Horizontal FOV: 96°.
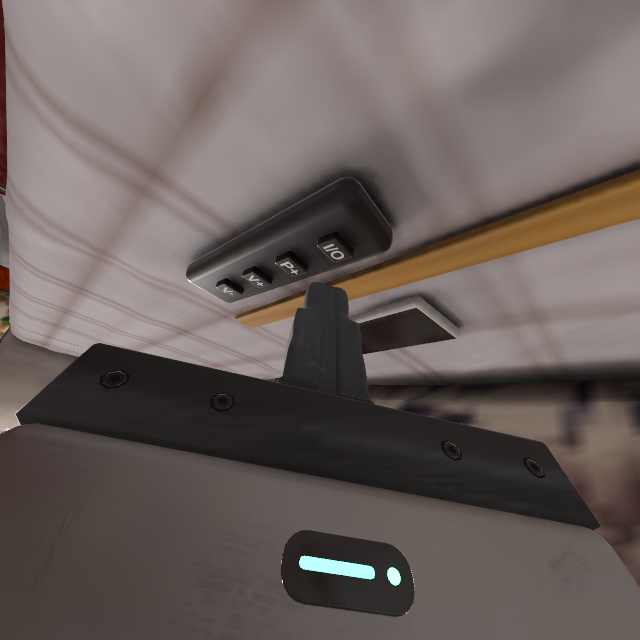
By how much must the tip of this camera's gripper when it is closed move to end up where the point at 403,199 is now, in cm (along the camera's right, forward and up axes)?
(4.2, 0.1, 5.4)

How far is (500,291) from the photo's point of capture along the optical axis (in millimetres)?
215

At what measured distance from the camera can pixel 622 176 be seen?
123 millimetres

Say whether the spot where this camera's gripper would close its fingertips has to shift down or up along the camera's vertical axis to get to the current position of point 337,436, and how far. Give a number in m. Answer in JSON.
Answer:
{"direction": "down", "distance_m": 0.034}

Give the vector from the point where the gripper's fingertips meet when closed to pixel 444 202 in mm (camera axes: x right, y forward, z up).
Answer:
(64, 1, 53)

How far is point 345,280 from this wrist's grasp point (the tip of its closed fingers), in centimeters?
7.5

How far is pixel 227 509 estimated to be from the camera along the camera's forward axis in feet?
0.139

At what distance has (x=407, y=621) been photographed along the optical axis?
3.8 cm

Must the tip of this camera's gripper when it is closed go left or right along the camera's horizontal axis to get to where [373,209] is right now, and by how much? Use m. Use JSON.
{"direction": "right", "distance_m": 0.026}

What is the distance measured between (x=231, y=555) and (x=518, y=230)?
0.179 m

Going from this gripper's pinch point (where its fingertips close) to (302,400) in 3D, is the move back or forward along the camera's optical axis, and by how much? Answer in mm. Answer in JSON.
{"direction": "back", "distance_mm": 89}

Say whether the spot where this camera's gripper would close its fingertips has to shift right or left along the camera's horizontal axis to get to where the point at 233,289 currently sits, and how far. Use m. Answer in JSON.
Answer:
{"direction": "left", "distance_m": 0.069}

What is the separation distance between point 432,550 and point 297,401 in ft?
0.112

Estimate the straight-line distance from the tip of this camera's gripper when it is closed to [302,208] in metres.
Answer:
0.051

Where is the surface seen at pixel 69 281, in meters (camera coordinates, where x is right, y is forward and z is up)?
(-0.295, 0.339, 0.045)

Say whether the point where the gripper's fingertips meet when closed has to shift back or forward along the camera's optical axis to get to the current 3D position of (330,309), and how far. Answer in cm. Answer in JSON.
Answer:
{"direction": "back", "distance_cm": 2.6}

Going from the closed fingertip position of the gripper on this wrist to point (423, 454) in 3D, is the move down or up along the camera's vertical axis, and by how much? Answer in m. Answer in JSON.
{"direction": "down", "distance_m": 0.038}

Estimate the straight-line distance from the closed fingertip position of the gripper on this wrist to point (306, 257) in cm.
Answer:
4.3

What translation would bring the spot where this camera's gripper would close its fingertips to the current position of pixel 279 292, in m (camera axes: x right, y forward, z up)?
(-0.040, 0.117, 0.016)

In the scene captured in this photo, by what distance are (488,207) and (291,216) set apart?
0.105 metres
